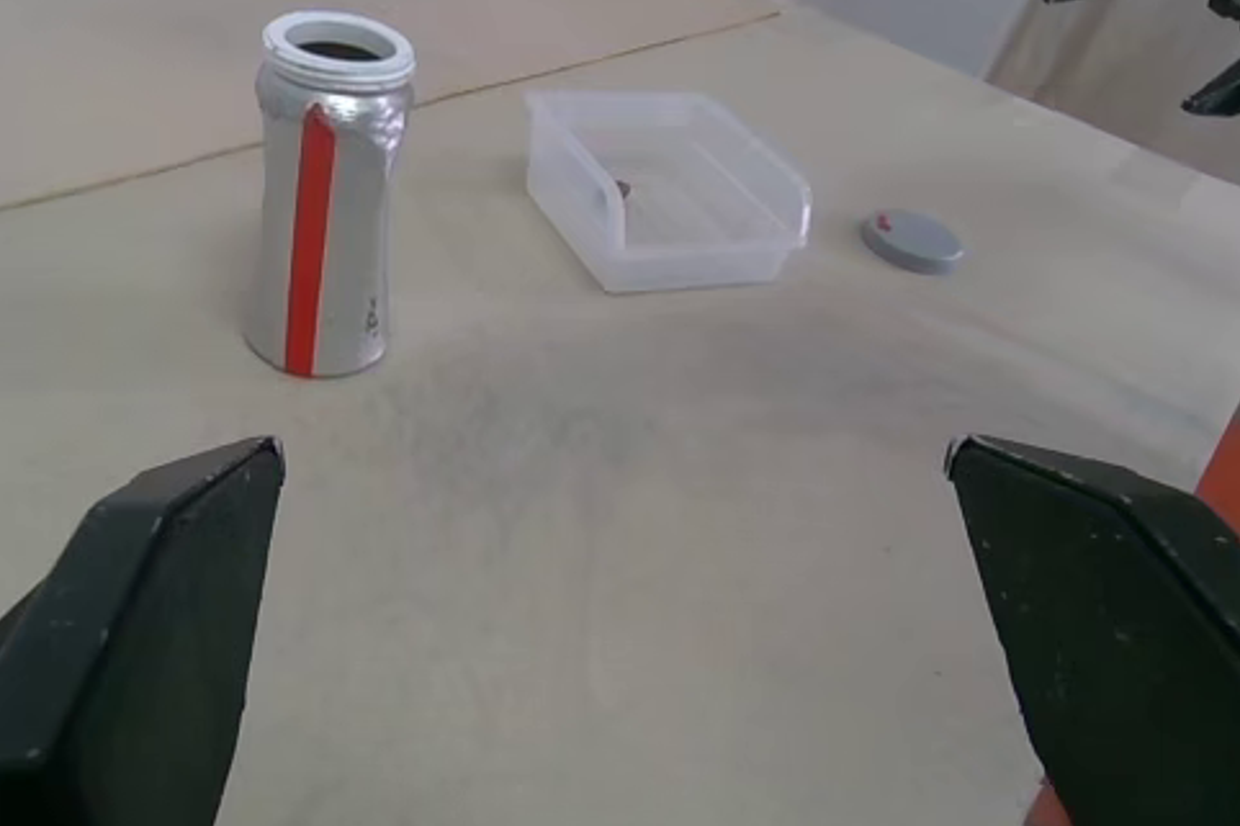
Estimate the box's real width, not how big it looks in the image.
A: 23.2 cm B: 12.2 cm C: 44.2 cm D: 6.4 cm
B
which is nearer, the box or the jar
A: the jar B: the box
A
